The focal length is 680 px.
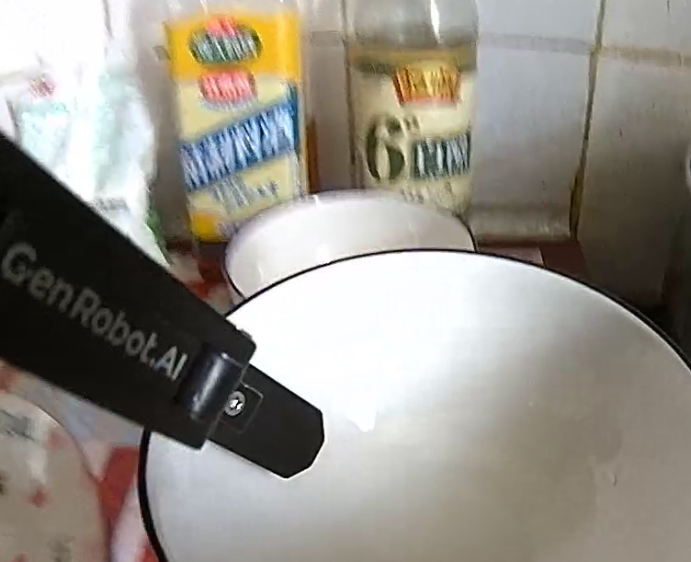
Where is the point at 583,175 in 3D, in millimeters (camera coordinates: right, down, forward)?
(144, -69, 400)

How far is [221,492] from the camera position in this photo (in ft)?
0.396

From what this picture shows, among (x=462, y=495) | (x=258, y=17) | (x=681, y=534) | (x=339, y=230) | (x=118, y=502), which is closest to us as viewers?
(x=681, y=534)

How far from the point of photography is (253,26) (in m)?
0.313

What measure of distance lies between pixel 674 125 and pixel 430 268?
0.975 feet

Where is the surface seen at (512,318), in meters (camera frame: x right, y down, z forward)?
(0.037, 0.008, 0.148)

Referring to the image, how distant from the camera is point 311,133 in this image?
39.1 centimetres

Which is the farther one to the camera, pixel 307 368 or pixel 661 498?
pixel 307 368

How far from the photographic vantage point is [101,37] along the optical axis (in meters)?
0.386

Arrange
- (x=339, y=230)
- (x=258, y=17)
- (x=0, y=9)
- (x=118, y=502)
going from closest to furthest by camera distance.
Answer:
(x=118, y=502)
(x=258, y=17)
(x=339, y=230)
(x=0, y=9)

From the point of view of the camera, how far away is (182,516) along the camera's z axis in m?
0.107

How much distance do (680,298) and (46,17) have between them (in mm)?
394

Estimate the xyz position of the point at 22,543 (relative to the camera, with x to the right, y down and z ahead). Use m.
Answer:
(-0.121, 0.088, 0.214)

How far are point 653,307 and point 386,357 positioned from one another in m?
0.334

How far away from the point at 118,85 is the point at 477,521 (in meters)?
0.353

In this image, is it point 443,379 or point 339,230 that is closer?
point 443,379

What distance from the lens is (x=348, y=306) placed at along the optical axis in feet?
0.504

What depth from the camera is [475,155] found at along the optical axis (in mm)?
405

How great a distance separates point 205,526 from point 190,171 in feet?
0.904

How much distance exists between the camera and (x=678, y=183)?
0.391 m

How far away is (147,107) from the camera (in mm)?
394

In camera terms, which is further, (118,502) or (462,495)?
(118,502)

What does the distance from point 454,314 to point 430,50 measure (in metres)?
0.198
